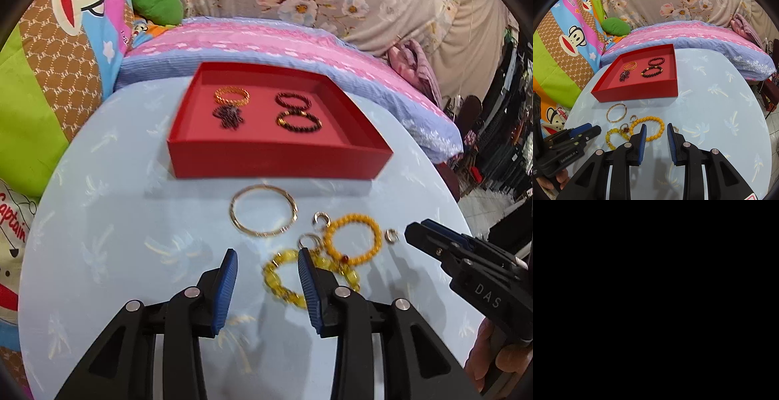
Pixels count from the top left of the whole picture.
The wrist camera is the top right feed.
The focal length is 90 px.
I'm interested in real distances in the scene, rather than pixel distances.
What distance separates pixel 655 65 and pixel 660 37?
0.283 m

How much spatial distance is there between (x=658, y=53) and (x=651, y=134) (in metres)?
0.321

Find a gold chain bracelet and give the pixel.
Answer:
[630, 65]

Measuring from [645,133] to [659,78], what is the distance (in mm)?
193

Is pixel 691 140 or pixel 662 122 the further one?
pixel 662 122

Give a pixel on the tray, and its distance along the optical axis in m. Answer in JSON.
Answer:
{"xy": [634, 92], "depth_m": 0.212}

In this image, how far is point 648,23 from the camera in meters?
0.869

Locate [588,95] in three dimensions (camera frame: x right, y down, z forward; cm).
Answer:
(-27.6, -3.0, 31.6)

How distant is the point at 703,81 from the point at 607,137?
0.887ft

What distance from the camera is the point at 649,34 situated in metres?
0.583

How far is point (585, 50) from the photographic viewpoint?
1.205 feet

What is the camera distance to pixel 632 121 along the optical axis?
0.198m

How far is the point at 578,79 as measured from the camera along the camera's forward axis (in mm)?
353

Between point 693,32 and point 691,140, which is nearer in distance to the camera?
point 691,140

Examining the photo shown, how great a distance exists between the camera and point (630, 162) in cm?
6.5

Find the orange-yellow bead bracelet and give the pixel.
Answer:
(647, 128)

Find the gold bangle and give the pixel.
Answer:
[616, 113]

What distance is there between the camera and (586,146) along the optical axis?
0.592 feet

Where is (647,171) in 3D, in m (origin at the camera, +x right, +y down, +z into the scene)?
(-0.016, 0.115, 0.132)

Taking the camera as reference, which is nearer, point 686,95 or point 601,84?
point 686,95

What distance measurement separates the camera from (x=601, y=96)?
0.237 metres
